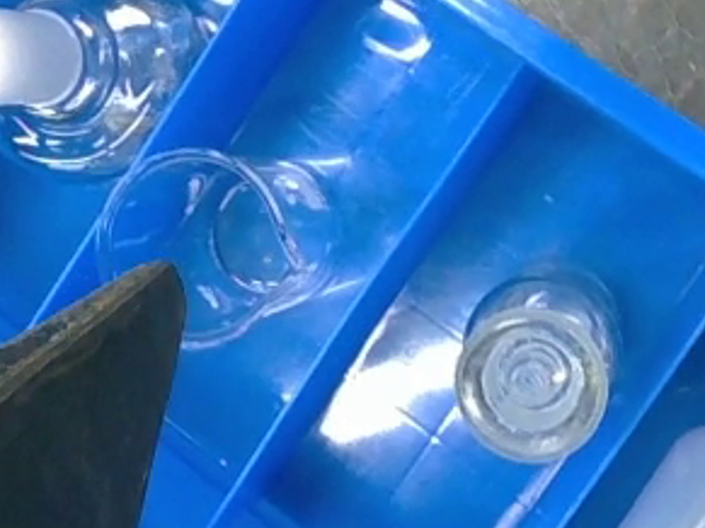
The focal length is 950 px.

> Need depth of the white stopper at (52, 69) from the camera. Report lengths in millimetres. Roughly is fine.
Roughly 278 mm from the viewpoint.
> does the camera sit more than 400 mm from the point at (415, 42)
no
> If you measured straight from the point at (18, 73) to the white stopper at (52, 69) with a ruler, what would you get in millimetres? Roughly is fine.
I'd say 13 mm.
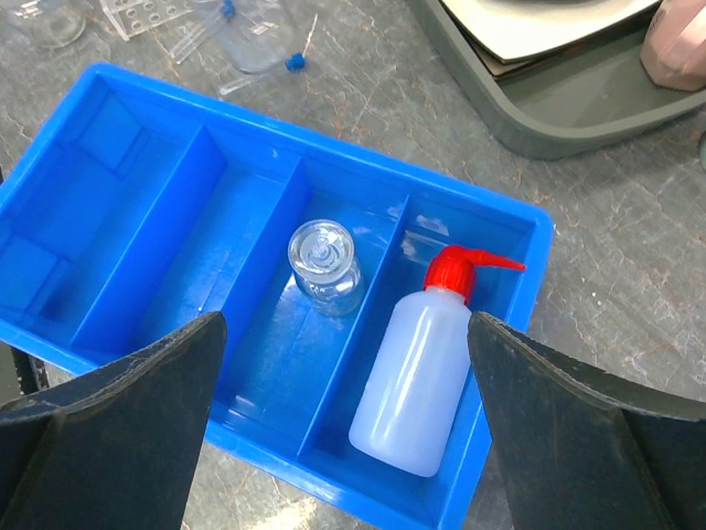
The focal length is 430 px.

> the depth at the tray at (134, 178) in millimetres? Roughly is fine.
Its depth is about 374 mm.
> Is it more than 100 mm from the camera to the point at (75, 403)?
no
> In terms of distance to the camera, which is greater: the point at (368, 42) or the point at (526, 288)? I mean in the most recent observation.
That would be the point at (368, 42).
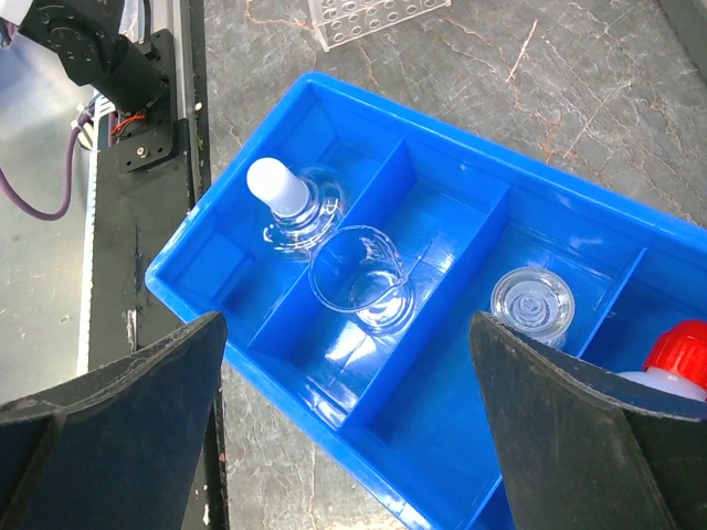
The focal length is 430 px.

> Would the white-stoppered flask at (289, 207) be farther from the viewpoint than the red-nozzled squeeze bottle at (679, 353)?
yes
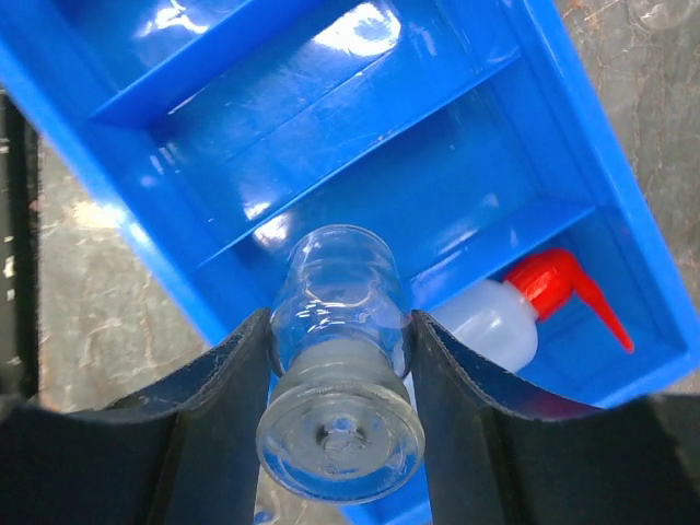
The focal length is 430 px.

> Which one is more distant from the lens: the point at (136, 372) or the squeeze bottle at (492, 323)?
the point at (136, 372)
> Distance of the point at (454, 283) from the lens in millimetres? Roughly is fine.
Roughly 227 mm.
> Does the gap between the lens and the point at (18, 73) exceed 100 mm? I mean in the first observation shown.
yes
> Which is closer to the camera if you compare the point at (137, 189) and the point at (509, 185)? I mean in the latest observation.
The point at (137, 189) is closest.
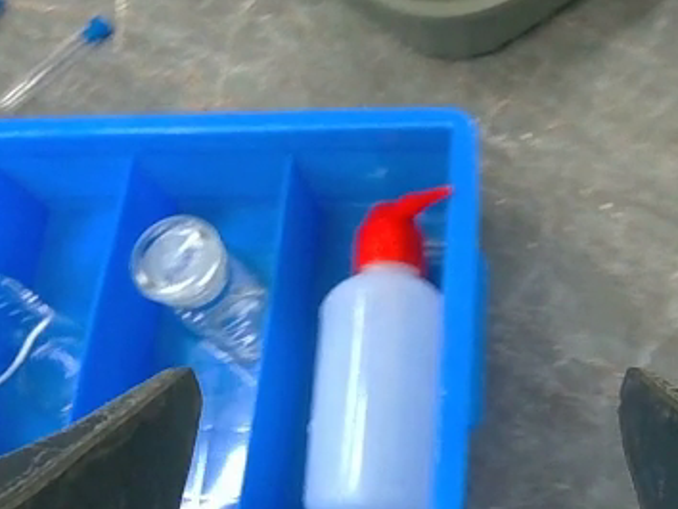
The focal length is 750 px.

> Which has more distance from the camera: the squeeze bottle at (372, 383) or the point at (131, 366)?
Looks like the point at (131, 366).
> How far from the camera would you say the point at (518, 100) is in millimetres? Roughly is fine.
Approximately 422 mm.
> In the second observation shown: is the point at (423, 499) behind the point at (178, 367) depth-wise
yes
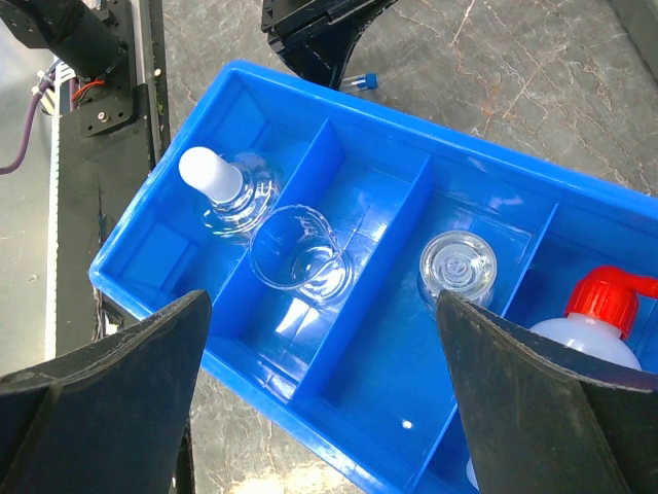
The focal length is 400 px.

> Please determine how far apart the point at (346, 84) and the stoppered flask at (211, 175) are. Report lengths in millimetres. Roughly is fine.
Somewhere around 179 mm.
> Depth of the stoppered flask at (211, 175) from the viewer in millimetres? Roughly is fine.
264 mm from the camera.
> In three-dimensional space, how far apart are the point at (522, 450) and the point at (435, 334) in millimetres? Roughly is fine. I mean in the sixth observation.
Roughly 203 mm.
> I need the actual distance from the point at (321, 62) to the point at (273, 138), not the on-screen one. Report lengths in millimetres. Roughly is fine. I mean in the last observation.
Close to 77 mm.
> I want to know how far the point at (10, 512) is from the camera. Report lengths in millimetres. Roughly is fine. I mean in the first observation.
It's about 100 mm away.
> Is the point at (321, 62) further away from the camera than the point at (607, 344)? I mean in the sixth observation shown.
yes
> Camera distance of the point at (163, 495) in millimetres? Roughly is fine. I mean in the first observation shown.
The depth is 322 mm.
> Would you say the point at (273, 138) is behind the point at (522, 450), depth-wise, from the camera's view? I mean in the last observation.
yes
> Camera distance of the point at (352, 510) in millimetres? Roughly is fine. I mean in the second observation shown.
About 217 mm from the camera.
